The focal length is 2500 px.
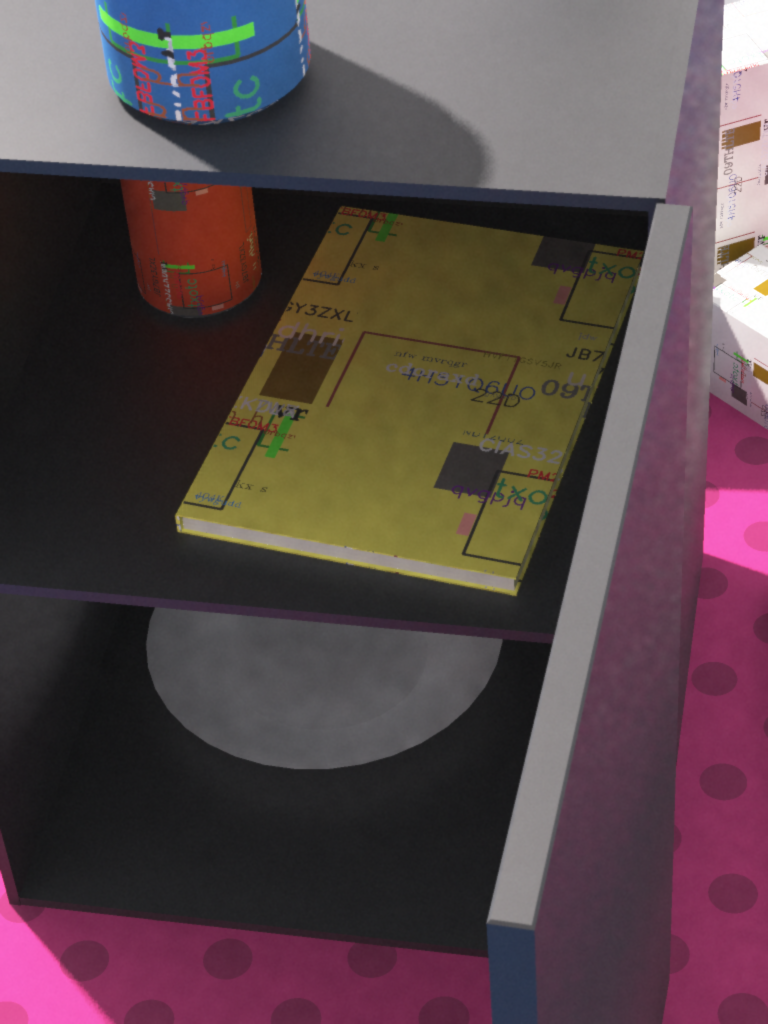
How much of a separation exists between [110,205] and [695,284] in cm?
36.0

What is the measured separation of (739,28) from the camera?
1.553 metres

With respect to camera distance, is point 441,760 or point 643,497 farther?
point 441,760

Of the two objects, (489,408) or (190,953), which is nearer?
(489,408)

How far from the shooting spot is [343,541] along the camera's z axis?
1.170 metres

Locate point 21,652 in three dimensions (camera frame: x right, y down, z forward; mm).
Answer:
(-193, 75, 1330)

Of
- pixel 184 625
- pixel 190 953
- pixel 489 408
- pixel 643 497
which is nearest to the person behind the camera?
pixel 643 497

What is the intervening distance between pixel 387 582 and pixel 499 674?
11.95 inches

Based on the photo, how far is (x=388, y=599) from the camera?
1158mm

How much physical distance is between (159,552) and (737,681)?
1.356ft

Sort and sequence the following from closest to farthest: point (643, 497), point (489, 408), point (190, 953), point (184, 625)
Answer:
point (643, 497)
point (489, 408)
point (190, 953)
point (184, 625)

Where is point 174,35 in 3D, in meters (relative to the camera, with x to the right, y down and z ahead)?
(-0.081, -0.185, 0.971)

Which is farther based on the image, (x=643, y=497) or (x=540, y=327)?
(x=540, y=327)

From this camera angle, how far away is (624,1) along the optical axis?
41.41 inches

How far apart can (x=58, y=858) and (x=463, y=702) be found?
242 mm

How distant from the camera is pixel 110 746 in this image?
1.435 meters

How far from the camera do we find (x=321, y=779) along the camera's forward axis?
140.8 centimetres

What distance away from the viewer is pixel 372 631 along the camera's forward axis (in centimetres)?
148.1

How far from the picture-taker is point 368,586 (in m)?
1.165

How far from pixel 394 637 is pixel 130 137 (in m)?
0.534

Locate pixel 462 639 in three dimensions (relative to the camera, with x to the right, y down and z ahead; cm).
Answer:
(4.6, 7.5, 146.0)

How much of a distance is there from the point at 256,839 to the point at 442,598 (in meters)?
0.281

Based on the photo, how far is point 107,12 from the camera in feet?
3.229
